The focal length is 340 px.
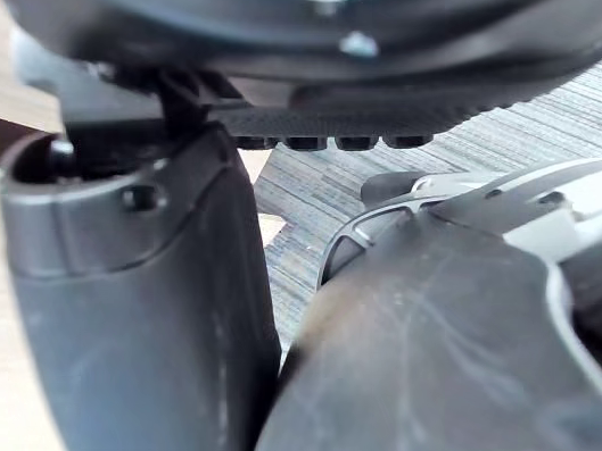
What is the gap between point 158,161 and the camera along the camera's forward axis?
0.149 feet

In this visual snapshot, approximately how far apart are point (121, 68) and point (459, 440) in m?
0.069

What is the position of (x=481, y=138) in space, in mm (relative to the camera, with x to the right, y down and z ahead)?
(296, -143, 556)

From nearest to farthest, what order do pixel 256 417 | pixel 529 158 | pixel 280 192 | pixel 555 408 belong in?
pixel 555 408 < pixel 256 417 < pixel 529 158 < pixel 280 192

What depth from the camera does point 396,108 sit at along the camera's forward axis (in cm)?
6.5

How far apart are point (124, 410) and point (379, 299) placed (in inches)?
1.96

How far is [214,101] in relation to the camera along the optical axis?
0.199 ft

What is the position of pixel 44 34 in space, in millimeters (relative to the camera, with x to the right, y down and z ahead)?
(-36, -27, 48)

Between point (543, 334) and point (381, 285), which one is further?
point (381, 285)

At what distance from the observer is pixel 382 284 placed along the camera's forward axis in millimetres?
80

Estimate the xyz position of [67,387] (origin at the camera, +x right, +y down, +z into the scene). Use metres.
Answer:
(-0.033, 0.023, 0.049)

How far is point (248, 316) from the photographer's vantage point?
62 mm

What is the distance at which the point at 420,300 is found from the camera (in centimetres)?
6.6

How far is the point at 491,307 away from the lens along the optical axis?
5.7 centimetres

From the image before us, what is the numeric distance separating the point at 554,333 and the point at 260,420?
5.1cm

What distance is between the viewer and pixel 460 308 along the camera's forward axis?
0.059 m

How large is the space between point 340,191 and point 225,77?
587 mm

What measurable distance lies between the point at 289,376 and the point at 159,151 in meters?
0.051

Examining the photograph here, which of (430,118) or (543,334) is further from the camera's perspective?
(430,118)

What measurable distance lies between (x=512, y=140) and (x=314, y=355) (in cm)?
59.9

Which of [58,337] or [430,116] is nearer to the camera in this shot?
[58,337]

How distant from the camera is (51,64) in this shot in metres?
0.051

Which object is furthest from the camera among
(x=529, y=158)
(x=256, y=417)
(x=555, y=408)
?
(x=529, y=158)
